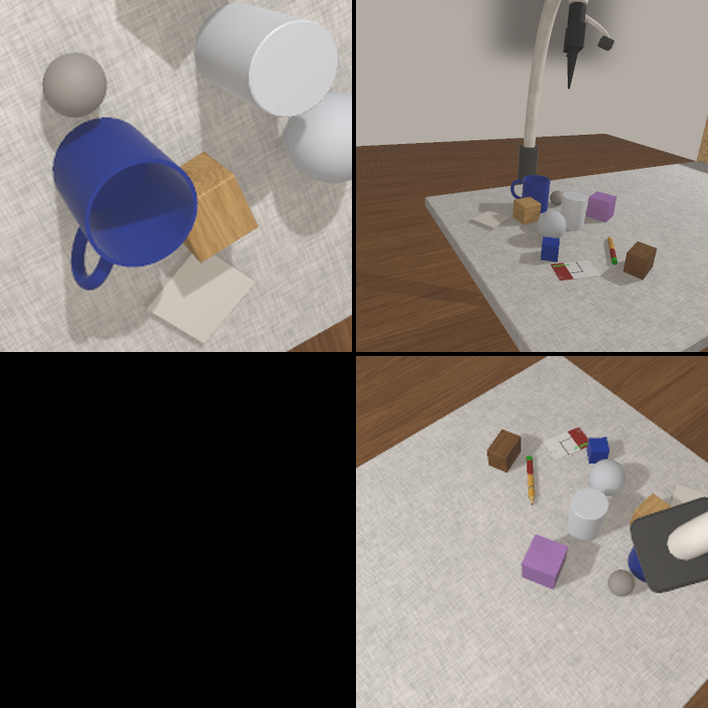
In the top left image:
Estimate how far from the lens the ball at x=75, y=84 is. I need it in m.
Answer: Its depth is about 0.413 meters.
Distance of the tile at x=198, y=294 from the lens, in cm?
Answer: Roughly 55.7 centimeters.
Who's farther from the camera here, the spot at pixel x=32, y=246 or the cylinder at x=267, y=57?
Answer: Farther: the spot at pixel x=32, y=246
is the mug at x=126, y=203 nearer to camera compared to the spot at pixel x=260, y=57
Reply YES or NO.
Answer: NO
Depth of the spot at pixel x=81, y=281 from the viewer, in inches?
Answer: Estimated at 17.6 inches.
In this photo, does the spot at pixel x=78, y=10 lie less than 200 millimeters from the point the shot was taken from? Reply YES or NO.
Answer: NO
